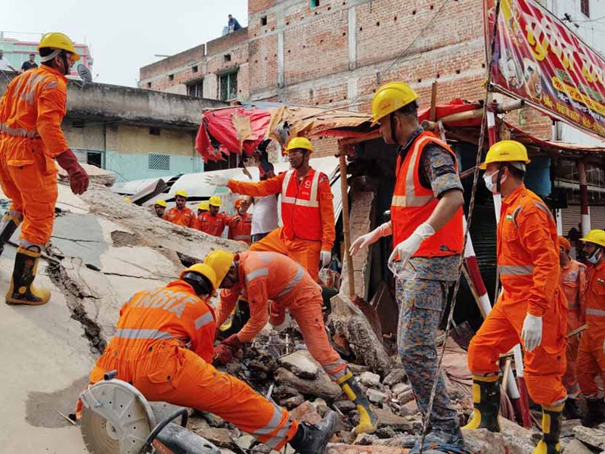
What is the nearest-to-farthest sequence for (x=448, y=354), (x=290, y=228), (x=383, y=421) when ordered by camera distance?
(x=383, y=421) < (x=290, y=228) < (x=448, y=354)

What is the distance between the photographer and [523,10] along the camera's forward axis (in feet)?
19.0

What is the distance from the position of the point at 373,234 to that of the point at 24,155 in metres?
2.37

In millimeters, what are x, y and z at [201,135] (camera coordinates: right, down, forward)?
(-1523, -1375, 8318)

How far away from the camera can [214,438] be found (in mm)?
3145

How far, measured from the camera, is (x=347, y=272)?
6.79m

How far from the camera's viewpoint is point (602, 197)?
11.8m

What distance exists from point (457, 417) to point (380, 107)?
1615 millimetres

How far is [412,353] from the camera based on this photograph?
2738 millimetres

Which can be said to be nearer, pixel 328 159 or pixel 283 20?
pixel 328 159

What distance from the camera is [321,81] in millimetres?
18574

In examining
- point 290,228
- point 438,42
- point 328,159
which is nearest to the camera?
point 290,228

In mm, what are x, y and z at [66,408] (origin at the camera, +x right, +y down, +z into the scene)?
(-1357, 1045, 3173)

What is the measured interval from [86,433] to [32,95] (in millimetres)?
2253

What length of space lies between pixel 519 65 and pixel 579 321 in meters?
2.76

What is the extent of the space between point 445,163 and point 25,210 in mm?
2770

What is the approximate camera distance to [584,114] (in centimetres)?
710

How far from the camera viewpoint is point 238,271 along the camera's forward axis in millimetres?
3795

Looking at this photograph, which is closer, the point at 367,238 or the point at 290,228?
the point at 367,238

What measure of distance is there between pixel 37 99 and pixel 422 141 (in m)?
2.53

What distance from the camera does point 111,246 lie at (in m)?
5.70

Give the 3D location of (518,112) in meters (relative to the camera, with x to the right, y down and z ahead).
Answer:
(5.12, -2.72, 13.00)

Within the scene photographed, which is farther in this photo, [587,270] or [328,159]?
[328,159]
